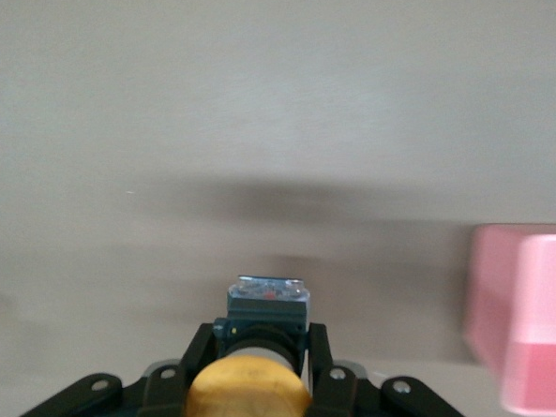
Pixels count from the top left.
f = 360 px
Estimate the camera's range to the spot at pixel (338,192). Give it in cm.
about 26.3 centimeters
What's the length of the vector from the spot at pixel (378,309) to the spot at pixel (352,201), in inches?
about 3.4 inches
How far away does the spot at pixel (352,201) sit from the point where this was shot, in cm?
about 26.3 centimeters
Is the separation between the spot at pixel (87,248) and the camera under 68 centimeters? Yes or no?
yes
